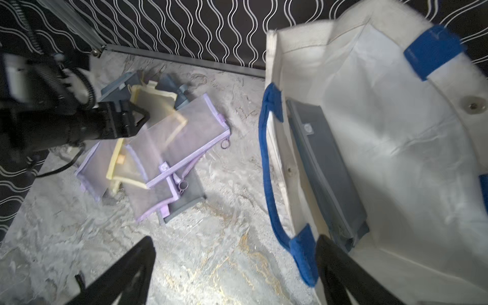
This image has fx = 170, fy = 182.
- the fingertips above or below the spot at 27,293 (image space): above
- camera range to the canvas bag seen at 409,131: 22.2 centimeters
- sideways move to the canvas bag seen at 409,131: right: 22.3 centimeters
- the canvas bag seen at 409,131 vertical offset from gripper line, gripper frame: up: 0.8 centimeters
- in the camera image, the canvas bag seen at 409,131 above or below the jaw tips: above
